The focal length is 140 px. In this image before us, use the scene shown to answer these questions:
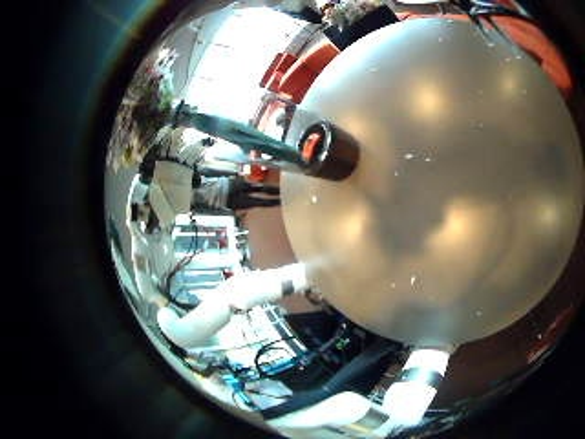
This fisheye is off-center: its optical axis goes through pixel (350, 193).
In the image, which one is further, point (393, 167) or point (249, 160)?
point (393, 167)

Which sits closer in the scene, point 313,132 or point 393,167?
point 313,132

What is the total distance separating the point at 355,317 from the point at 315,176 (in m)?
0.345

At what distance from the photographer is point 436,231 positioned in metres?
0.188

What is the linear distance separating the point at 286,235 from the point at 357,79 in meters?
2.202

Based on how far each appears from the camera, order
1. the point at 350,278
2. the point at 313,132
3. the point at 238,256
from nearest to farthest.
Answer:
1. the point at 313,132
2. the point at 350,278
3. the point at 238,256

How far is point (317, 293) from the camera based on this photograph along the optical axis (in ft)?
1.482

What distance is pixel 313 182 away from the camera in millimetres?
383

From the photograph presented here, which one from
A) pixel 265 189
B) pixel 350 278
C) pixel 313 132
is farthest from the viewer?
pixel 265 189

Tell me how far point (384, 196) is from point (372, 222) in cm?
5.5

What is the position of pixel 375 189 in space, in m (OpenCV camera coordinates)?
(0.047, -0.008, 0.260)

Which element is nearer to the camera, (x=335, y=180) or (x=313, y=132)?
(x=313, y=132)

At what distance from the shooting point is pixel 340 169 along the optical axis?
0.271 meters

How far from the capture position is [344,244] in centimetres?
29.6

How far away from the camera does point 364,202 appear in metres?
0.273

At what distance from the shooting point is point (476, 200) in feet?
0.507

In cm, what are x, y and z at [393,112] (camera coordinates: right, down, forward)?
(8.7, -16.4, 24.6)

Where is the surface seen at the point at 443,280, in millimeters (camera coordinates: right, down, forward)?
(147, 139, 168)

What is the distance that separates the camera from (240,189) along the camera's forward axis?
1.275 m

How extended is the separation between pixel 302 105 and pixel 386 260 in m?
0.609

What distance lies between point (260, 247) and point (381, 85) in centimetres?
374.4

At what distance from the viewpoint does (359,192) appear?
0.284 metres

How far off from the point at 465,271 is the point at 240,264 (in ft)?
19.503
